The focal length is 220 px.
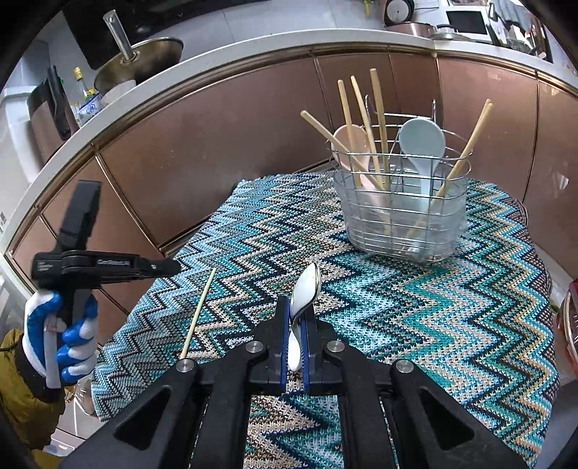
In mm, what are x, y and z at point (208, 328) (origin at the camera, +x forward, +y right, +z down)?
(246, -105, 102)

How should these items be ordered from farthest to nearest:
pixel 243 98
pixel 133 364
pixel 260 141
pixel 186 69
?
pixel 260 141
pixel 243 98
pixel 186 69
pixel 133 364

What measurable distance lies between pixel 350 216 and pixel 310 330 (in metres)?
0.176

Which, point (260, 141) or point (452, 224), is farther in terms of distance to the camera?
point (260, 141)

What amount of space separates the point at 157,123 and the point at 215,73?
16.7 cm

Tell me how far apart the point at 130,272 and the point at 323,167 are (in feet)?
1.832

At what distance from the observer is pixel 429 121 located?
0.519 feet

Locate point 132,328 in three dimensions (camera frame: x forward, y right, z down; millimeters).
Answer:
(276, -264, 134)

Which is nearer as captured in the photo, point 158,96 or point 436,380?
point 436,380

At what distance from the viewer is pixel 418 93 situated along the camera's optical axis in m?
0.584

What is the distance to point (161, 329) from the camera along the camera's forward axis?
263mm

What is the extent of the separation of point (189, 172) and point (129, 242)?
0.243 m

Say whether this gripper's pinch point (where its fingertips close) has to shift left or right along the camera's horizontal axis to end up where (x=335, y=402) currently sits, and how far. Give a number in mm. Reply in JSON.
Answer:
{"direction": "right", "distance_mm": 33}

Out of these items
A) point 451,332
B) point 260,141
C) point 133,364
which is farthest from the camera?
point 260,141

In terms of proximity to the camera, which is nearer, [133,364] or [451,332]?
[451,332]

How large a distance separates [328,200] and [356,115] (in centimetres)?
37.8

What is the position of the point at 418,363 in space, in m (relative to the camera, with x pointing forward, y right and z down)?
(0.153, 0.109, 0.103)

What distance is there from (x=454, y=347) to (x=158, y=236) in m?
0.622

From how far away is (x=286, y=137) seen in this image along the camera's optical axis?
51.6 cm

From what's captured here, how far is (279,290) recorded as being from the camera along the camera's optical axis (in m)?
0.262

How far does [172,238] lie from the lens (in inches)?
20.56

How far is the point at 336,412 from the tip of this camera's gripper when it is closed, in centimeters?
10.9

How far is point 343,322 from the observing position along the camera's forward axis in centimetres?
20.9

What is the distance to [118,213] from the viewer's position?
0.411 meters

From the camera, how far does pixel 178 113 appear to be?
37.1cm

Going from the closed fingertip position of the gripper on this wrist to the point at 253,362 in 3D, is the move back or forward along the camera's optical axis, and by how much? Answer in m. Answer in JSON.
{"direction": "back", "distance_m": 0.062}

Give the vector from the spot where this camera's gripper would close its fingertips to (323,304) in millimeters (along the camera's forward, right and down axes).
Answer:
(102, 30, 26)
